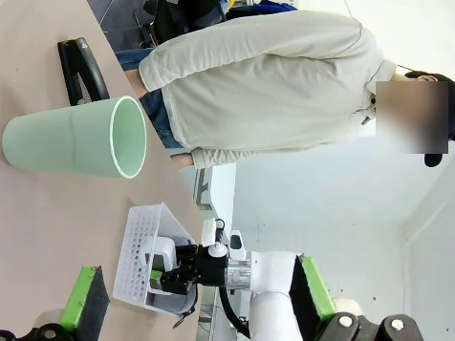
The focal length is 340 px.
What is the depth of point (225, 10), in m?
2.591
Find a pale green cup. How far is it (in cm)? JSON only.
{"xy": [92, 138], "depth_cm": 32.7}
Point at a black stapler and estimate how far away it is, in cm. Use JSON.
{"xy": [77, 58], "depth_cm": 47.9}
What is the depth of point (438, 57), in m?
3.313
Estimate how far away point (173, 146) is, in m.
1.051
